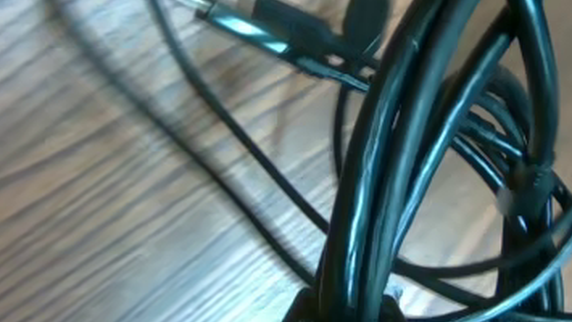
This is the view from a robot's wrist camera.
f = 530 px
The camera's distance to point column 95, row 5 comes out to eight inches.
A straight line from point column 315, row 94 to point column 379, row 200 would be seven inches long.
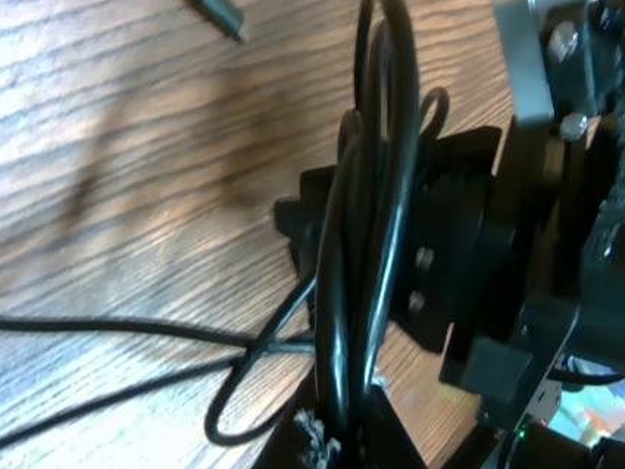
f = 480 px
The camera's distance to point column 263, row 381 comes out to ten inches.
A straight line from point column 206, row 108 to point column 368, row 143 would be five inches long.
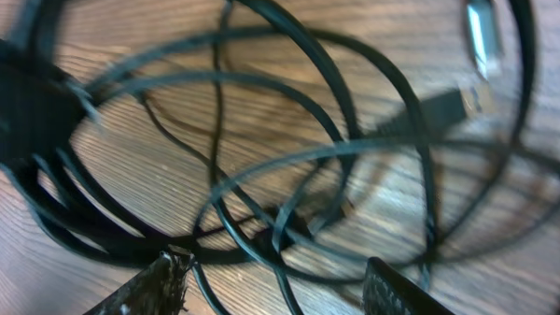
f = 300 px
The camera's distance to point column 335, row 228 comes out to six inches.
A straight line from point column 495, row 30 to point column 335, row 228 would be five inches long.
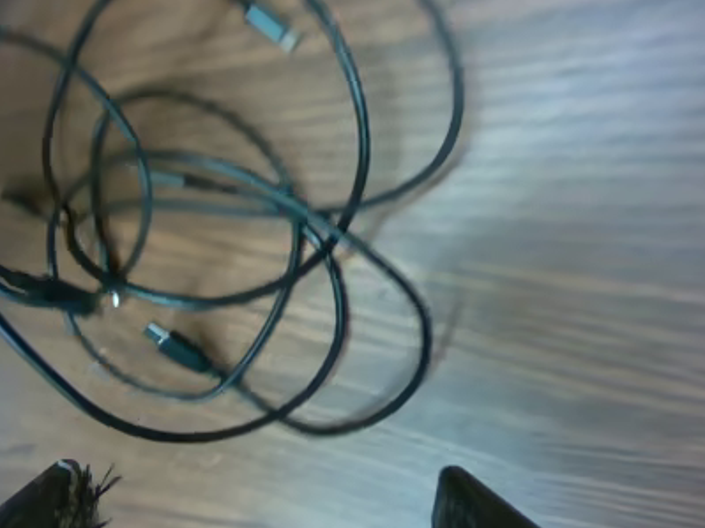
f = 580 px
The camera's distance to point column 529, row 313 comes out to eleven inches.
A straight line from point column 589, row 41 to point column 356, row 158 would be four inches long.
